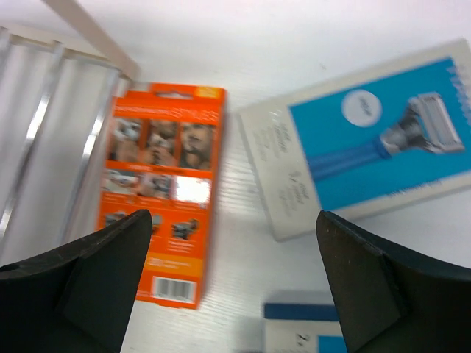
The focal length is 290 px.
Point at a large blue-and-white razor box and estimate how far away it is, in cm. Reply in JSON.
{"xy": [368, 140], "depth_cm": 22.3}
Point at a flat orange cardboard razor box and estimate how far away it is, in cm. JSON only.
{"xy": [163, 191], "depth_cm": 24.7}
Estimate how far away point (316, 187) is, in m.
0.225
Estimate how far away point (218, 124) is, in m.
0.250
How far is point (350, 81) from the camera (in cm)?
22.8
